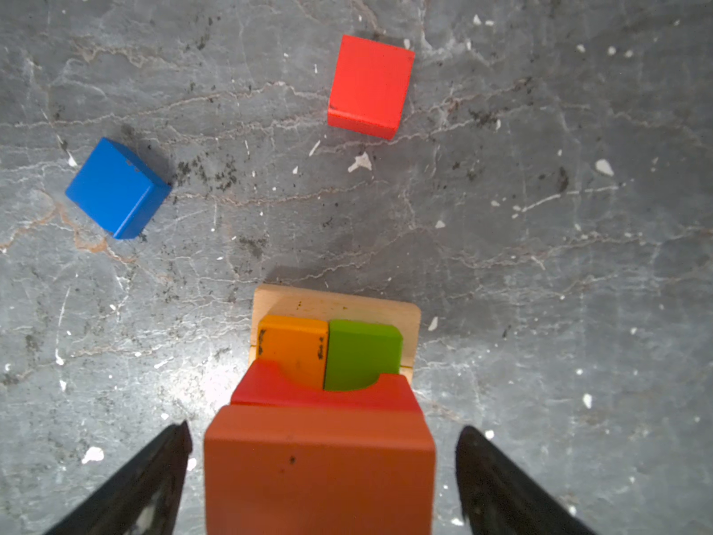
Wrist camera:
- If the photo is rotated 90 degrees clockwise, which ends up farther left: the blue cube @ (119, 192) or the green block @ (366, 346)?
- the green block
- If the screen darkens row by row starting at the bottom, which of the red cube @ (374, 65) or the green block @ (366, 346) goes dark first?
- the green block
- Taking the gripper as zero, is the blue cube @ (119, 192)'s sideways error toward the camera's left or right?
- left
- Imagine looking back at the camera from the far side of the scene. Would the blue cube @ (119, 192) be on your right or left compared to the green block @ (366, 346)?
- right
